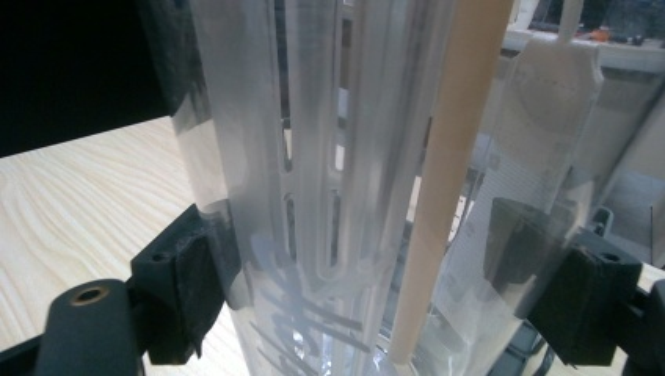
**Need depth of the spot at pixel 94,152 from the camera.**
I'd say 40.2 centimeters.

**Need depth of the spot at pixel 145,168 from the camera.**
I'd say 38.4 centimeters.

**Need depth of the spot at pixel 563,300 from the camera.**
I'd say 7.2 centimeters.

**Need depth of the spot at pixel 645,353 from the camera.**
I'd say 6.1 centimeters.

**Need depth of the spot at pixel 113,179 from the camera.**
I'd say 36.2 centimeters.

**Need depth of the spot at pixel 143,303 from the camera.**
I'd say 6.4 centimeters.

